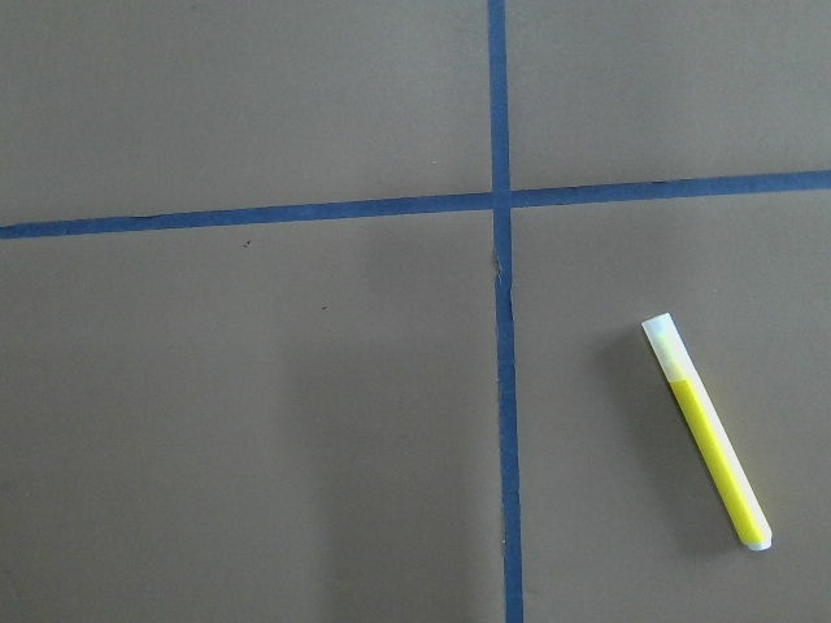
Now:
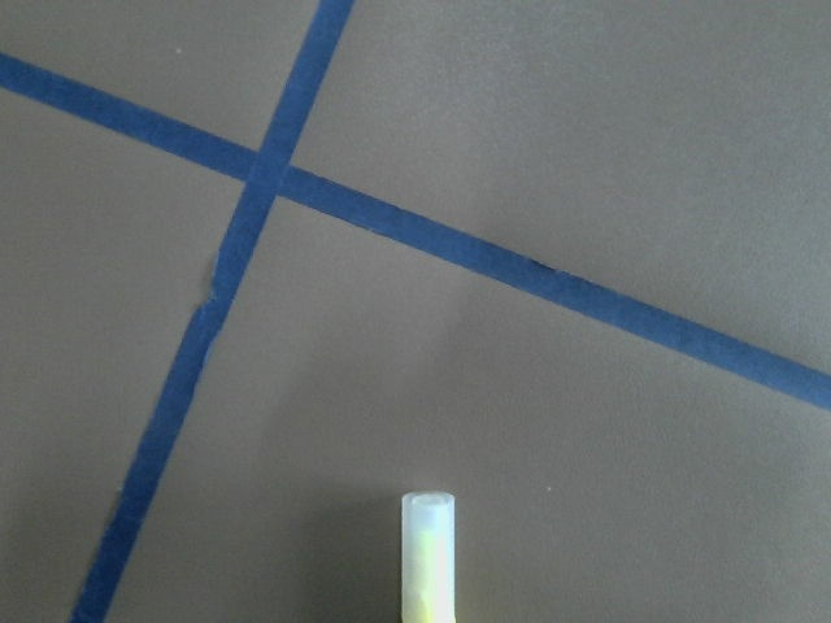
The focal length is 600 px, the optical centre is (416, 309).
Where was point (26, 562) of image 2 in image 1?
[467, 434]
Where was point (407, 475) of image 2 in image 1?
[638, 314]
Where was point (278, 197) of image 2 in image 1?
[512, 209]
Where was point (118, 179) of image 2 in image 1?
[432, 234]
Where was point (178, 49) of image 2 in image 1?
[433, 162]
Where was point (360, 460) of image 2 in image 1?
[610, 317]
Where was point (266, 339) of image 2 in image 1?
[536, 278]
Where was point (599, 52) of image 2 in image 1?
[639, 66]
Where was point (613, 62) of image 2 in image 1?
[649, 67]
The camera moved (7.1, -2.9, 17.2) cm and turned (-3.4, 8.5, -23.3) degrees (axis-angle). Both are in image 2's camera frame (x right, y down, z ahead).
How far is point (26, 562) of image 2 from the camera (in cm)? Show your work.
Match in image 1: (467, 434)
Lens distortion: small
With the camera's turn undone = (467, 434) rotated by (3.4, -8.5, 23.3) degrees = (334, 391)
Parallax in x = 334 − 26 = 308 px
Pixels from centre = 334 − 416 = -82 px
Depth = (focal length × move right − pixels from centre × move ahead) ÷ parallax = (600 × 7.1 − (-82) × 17.2) ÷ 308 = (4260 − (-1410.4)) ÷ 308 = 5670.4 ÷ 308 = 18.4 cm
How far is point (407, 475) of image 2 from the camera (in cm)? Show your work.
Match in image 1: (638, 314)
Lens distortion: small
With the camera's turn undone = (638, 314) rotated by (3.4, -8.5, 23.3) degrees = (531, 346)
Parallax in y = 346 − 475 = -129 px
Pixels from centre = 346 − 309 = 37 px
Depth = (focal length × move down − pixels from centre × move ahead) ÷ parallax = (600 × (-2.9) − 37 × 17.2) ÷ (-129) = (-1740 − 636.4) ÷ (-129) = -2376.4 ÷ (-129) = 18.4 cm
